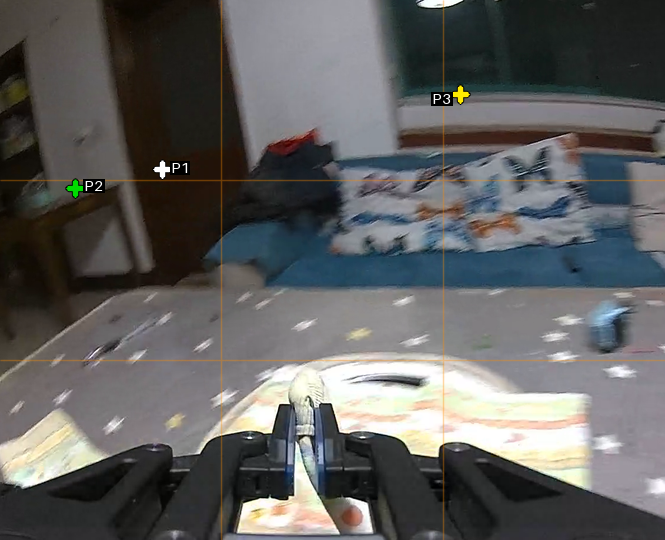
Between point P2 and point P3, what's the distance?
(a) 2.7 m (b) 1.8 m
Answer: a
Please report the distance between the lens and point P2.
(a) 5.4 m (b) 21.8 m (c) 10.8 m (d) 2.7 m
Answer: d
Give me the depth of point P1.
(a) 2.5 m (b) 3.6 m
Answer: a
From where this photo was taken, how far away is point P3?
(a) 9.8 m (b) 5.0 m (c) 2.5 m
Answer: c
